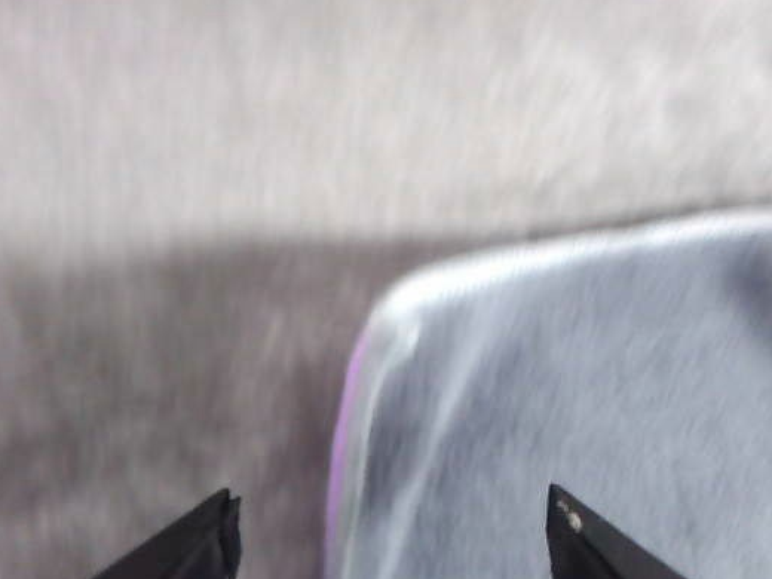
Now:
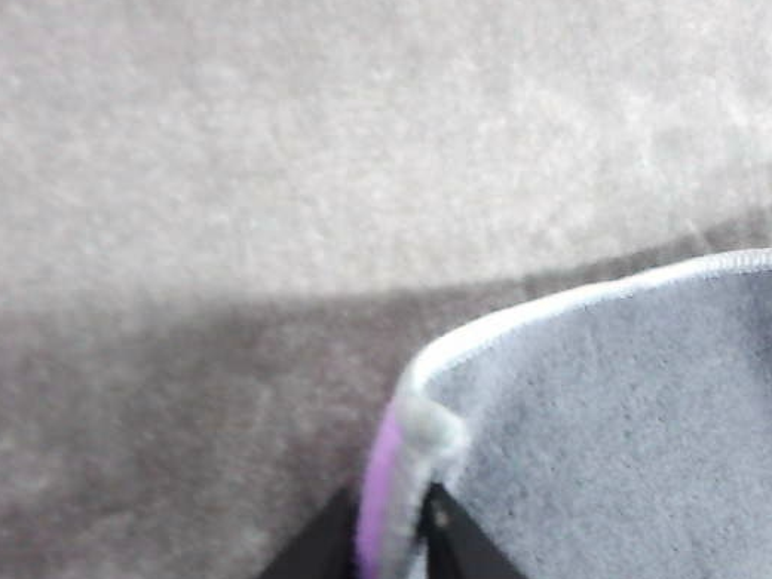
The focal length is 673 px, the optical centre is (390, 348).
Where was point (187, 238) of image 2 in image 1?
[212, 177]
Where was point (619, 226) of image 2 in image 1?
[626, 183]
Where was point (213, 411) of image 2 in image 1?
[231, 334]
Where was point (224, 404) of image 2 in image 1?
[242, 328]
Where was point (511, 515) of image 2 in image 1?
[503, 446]
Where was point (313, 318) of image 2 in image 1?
[325, 256]
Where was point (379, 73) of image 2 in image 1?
[395, 28]
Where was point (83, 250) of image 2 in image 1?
[120, 183]
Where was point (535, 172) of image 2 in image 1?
[544, 128]
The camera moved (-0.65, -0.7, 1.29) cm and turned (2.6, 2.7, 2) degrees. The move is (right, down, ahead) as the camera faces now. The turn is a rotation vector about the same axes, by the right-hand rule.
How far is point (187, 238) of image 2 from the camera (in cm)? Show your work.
Same point in image 1: (212, 177)
Lens distortion: small
Corrected for the turn = (212, 177) rotated by (-2.6, -2.7, -2) degrees = (174, 214)
Disparity in y = 214 - 238 = -24 px
Pixels from centre = 214 - 348 = -134 px
Depth = (focal length · move down - pixels from centre · move ahead) / disparity = (673 · (-0.7) - (-134) · 1.29) / (-24) = (-471.1 - (-172.86)) / (-24) = -298.24 / (-24) = 12.4 cm
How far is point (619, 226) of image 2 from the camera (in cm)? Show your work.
Same point in image 1: (626, 183)
Lens distortion: small
Corrected for the turn = (626, 183) rotated by (-2.6, -2.7, -2) degrees = (584, 210)
Disparity in x = 584 - 619 = -35 px
Pixels from centre = 584 - 390 = 194 px
Depth = (focal length · move right - pixels from centre · move ahead) / disparity = (673 · (-0.65) - 194 · 1.29) / (-35) = (-437.45 - 250.26) / (-35) = -687.71 / (-35) = 19.6 cm
